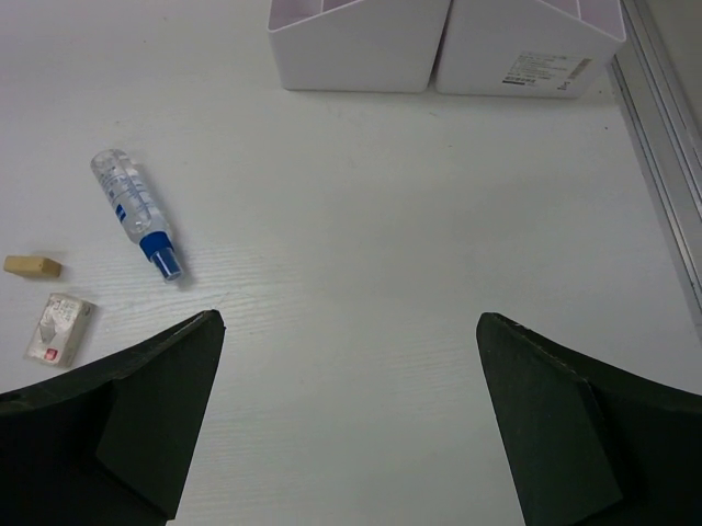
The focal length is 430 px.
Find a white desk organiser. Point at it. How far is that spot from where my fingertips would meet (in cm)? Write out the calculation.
Where the fingertips would meet: pixel (347, 321), depth ≈ 14.9 cm
White desk organiser: pixel (332, 44), depth ≈ 35.7 cm
Ahead = object depth − fingertip depth = 35.7 − 14.9 = 20.8 cm
Right of the fingertips ≈ -1.2 cm
Down from the fingertips ≈ -20.1 cm
Distance = √(ahead² + right² + down²) = √(20.8² + (-1.2)² + (-20.1)²) = 28.9 cm
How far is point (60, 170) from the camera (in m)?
0.39
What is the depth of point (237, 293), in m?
0.35
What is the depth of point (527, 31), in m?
0.34
